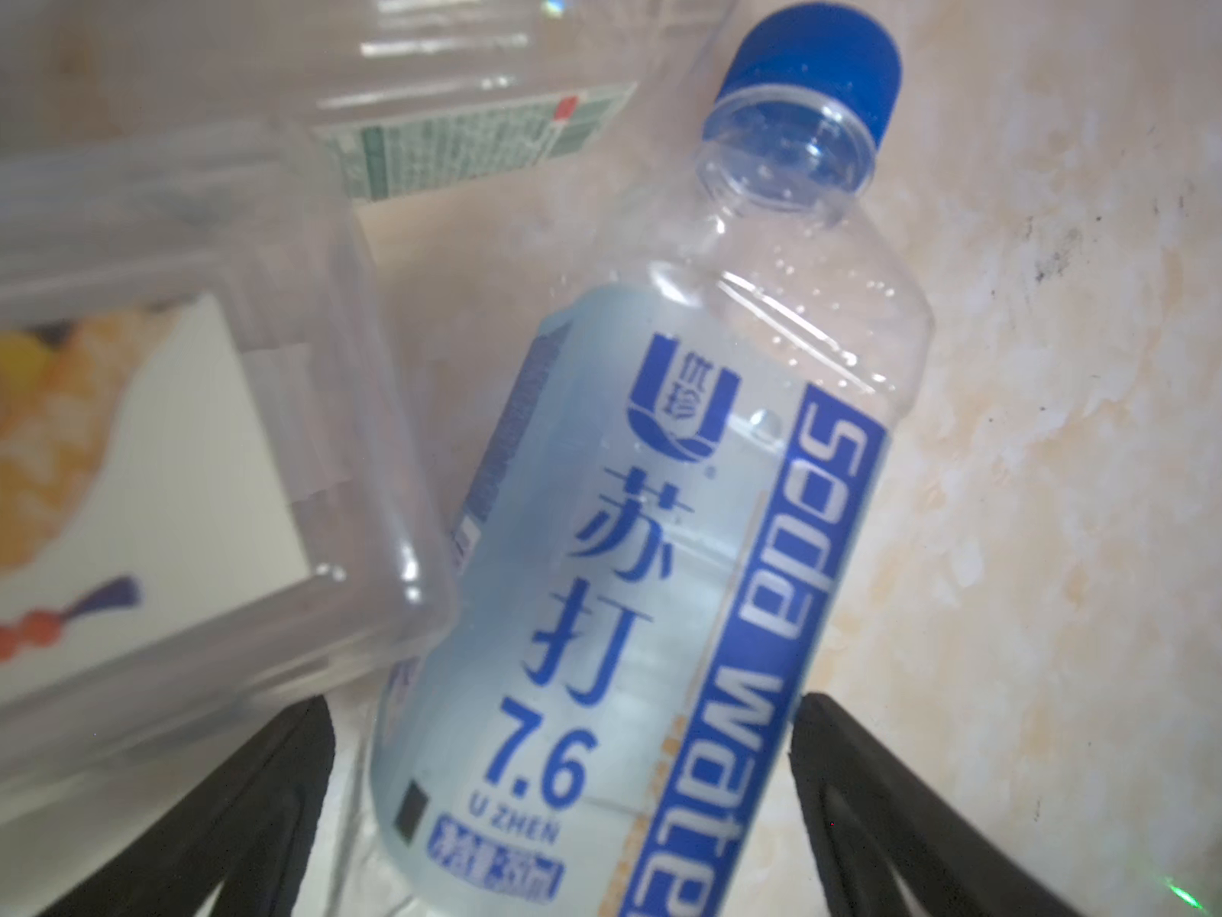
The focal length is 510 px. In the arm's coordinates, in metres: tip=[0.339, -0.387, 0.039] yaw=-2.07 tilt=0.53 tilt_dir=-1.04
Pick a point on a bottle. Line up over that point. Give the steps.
Bottle: pixel (581, 737)
Going straight down, the gripper lands at: (552, 732)
Gap right in the image ≈ -0.005 m, ignoring height (the point only appears right of the landing spot because of the viewpoint)
Gap up in the image ≈ 0.015 m
Image right, in the arm's axes = (cos(yaw), sin(yaw)) = (cos(-2.07), sin(-2.07)) = (-0.479, -0.878)
Image up, in the arm's axes = (-sin(yaw), cos(yaw)) = (0.878, -0.479)
Move = gap right × image right + gap up × image up = -0.005 × (-0.479, -0.878) + 0.015 × (0.878, -0.479) = (0.016, -0.003) m
New position = tip + move = (0.339, -0.387) + (0.016, -0.003) = (0.355, -0.390) m
Length of the move = √(0.016² + (-0.003)²) = 0.016 m
Lined up before moving (within 0.02 m)? 0.016 < 0.02, so yes
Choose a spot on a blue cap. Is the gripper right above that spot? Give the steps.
Blue cap: pixel (820, 46)
Going straight down, the gripper lands at: (552, 732)
Gap right in the image ≈ 0.047 m
Gap up in the image ≈ 0.117 m
Image right, in the arm's axes = (cos(yaw), sin(yaw)) = (cos(-2.07), sin(-2.07)) = (-0.479, -0.878)
Image up, in the arm's axes = (-sin(yaw), cos(yaw)) = (0.878, -0.479)
Move = gap right × image right + gap up × image up = 0.047 × (-0.479, -0.878) + 0.117 × (0.878, -0.479) = (0.080, -0.097) m
New position = tip + move = (0.339, -0.387) + (0.080, -0.097) = (0.419, -0.484) m
Length of the move = √(0.080² + (-0.097)²) = 0.126 m
Lined up (within 0.02 m)? 0.126 ≥ 0.02, so no
